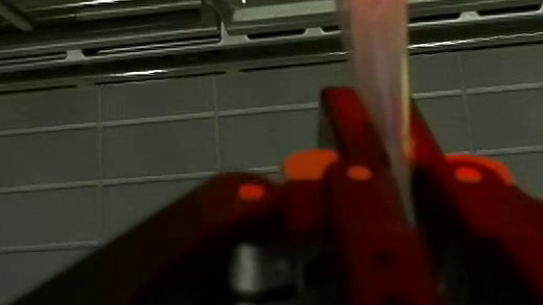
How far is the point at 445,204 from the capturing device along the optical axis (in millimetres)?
126

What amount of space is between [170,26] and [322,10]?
10.8 cm

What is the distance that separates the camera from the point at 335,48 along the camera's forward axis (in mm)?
578

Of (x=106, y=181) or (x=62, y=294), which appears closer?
(x=62, y=294)

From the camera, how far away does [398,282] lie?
0.096 metres

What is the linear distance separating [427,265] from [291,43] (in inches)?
19.14

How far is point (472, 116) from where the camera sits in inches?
23.26

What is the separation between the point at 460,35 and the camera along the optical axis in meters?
0.569

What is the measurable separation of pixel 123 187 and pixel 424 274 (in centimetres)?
53.6

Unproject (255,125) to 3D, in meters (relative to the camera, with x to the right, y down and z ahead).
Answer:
(-0.013, -0.022, 0.610)

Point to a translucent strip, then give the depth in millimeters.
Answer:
(376, 22), 149 millimeters

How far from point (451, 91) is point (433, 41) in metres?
0.046

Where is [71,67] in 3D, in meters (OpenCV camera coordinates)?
(-0.159, -0.068, 0.595)

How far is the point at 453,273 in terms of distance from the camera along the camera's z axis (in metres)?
0.125

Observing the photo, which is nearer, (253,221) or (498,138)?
(253,221)

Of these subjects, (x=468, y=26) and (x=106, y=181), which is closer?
(x=468, y=26)

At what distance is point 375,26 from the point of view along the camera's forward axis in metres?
0.150

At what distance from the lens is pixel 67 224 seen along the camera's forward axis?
61.7 centimetres
